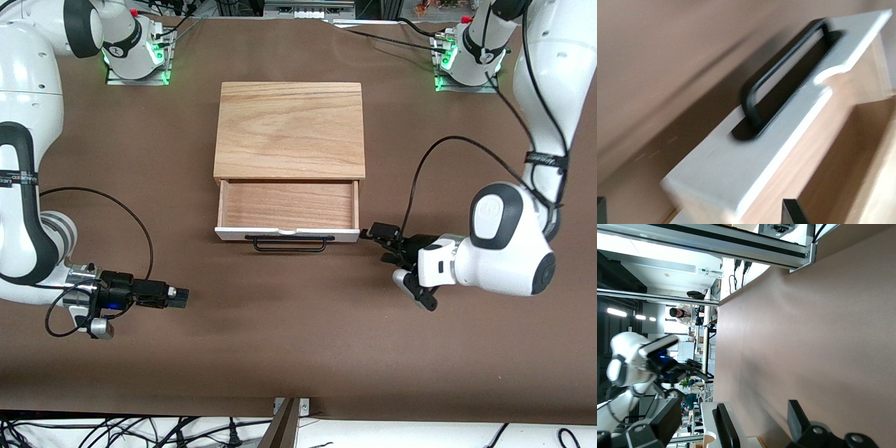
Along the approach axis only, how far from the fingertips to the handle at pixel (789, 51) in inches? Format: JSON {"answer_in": 4.8}
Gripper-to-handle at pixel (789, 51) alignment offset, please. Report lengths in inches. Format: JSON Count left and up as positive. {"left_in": -3.2, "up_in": 3.6}
